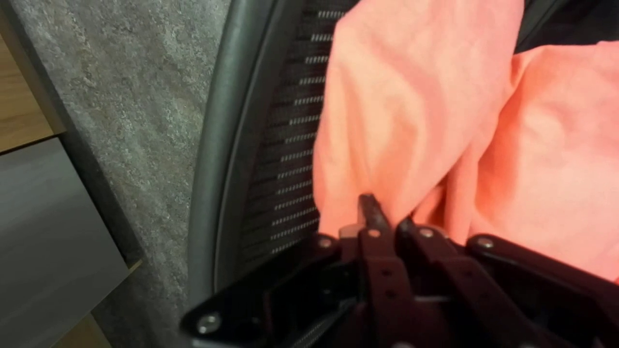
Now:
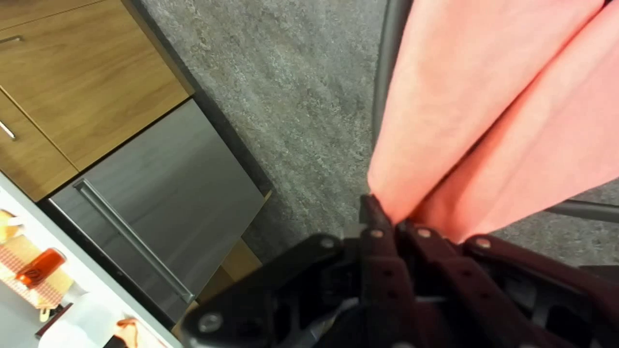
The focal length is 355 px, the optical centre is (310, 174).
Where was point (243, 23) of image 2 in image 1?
[141, 68]
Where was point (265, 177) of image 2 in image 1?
[136, 243]
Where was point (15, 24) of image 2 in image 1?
out of view
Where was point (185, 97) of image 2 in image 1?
[48, 134]
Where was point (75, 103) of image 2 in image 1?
out of view
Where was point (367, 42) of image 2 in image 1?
hidden
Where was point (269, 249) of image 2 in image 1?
[126, 332]
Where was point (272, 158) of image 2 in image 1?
[149, 222]
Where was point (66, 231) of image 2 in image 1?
out of view
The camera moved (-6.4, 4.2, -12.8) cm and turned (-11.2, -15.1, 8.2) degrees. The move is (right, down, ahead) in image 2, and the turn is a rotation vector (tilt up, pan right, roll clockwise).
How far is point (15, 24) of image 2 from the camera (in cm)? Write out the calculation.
Match in image 1: out of view, so can't triangulate
Depth by eye ~ 113.5 cm
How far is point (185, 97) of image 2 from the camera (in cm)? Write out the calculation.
Match in image 1: (48, 134)
Lens distortion: small
Corrected for the turn = (48, 134) rotated by (11.2, 15.1, -8.2) degrees = (159, 100)
Parallax in x = 159 - 185 = -26 px
Pixels from centre = 159 - 310 = -151 px
Depth = (focal length * move right - pixels from centre * move ahead) / parallax = (355 * (-6.4) - (-151) * (-12.8)) / (-26) = (-2272 - 1932.8) / (-26) = -4204.8 / (-26) = 161.7 cm
